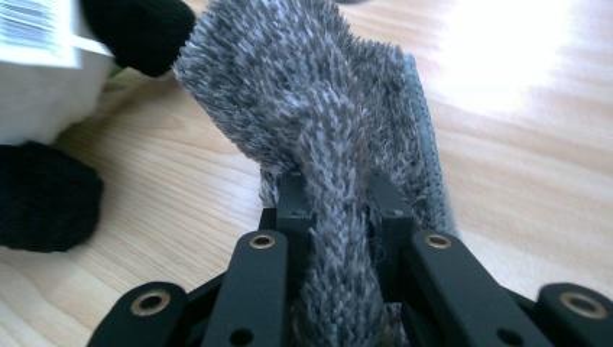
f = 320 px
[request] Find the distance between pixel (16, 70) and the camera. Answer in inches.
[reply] The image puts pixel (16, 70) at a depth of 4.8 inches.
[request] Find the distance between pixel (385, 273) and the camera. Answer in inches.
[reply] The image puts pixel (385, 273) at a depth of 3.1 inches.
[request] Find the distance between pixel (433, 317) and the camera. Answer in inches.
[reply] The image puts pixel (433, 317) at a depth of 2.5 inches.
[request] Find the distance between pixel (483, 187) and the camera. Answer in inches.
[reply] The image puts pixel (483, 187) at a depth of 6.1 inches.
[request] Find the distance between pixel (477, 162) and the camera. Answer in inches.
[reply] The image puts pixel (477, 162) at a depth of 6.3 inches.
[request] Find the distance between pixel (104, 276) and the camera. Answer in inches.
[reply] The image puts pixel (104, 276) at a depth of 6.1 inches.
